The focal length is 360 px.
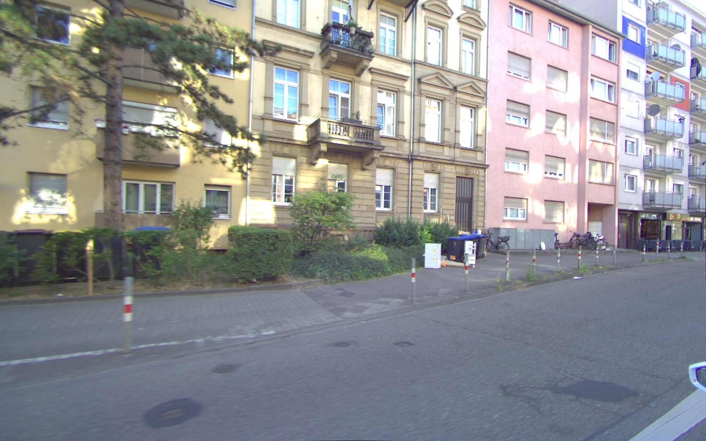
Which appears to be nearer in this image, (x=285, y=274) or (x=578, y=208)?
(x=285, y=274)

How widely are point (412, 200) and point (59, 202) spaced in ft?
47.8

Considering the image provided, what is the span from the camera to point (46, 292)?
6.66m

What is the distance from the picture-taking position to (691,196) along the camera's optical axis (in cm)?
3438

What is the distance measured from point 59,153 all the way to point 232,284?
918cm

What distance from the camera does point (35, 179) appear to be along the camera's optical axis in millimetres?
12137

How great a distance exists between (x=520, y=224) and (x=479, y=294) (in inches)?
635

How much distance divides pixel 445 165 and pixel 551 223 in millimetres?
9893

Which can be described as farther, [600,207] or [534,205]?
[600,207]

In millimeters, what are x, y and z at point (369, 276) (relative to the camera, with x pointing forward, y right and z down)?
(10533, 400, 1501)

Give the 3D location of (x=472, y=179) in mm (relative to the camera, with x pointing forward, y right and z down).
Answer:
(20925, 6742, -2402)

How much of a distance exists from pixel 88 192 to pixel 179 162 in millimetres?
3115

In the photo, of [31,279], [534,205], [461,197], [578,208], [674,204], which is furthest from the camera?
[674,204]

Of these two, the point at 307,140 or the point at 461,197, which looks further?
the point at 461,197

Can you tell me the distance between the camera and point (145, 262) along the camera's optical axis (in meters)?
7.34

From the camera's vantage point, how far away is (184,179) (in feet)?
46.0

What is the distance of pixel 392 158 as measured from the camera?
1847cm

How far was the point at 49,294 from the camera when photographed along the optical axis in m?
6.63

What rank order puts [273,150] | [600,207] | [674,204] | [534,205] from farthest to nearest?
[674,204]
[600,207]
[534,205]
[273,150]

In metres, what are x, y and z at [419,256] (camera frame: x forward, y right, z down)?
(13.64, 2.39, 1.20)

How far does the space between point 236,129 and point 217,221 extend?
6.74 m

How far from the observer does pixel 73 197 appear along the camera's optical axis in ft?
40.8

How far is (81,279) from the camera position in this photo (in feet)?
23.7
